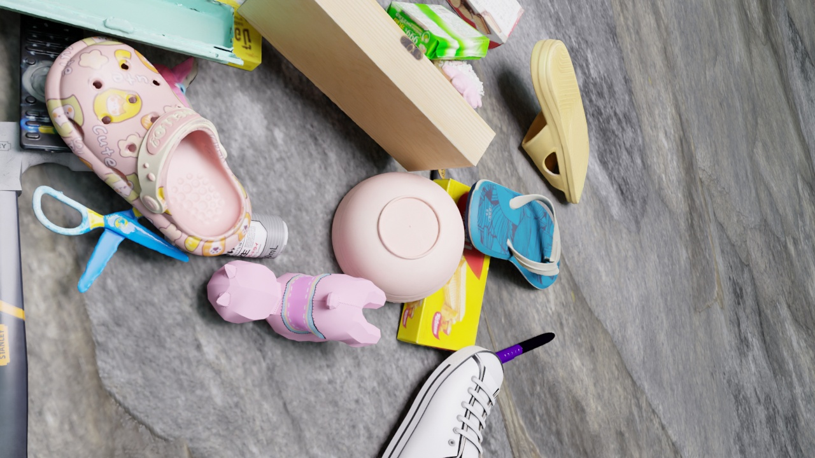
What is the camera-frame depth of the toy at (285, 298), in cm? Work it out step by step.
Edges: (207, 283), (381, 306)
Physical size parallel to the image plane ≈ 16.7 cm
Size in the image = sqrt((381 - 207)^2 + (306 - 283)^2) = 176 px
Focal length ≈ 580 px
Depth = focal length * physical size / size in the image = 580 * 16.7 / 176 = 55.0 cm
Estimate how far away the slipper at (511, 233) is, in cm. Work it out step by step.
Edges: (537, 194), (537, 289)
Physical size parallel to the image plane ≈ 12.3 cm
Size in the image = 289 - 194 = 95 px
Depth = focal length * physical size / size in the image = 580 * 12.3 / 95 = 75.1 cm
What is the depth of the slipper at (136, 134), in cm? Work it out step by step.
Edges: (58, 55), (241, 240)
Physical size parallel to the image plane ≈ 20.4 cm
Size in the image = sqrt((241 - 58)^2 + (240 - 55)^2) = 260 px
Depth = focal length * physical size / size in the image = 580 * 20.4 / 260 = 45.5 cm
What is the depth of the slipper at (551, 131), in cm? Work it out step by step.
Edges: (555, 39), (555, 188)
Physical size parallel to the image plane ≈ 22.0 cm
Size in the image = 188 - 39 = 149 px
Depth = focal length * physical size / size in the image = 580 * 22.0 / 149 = 85.6 cm
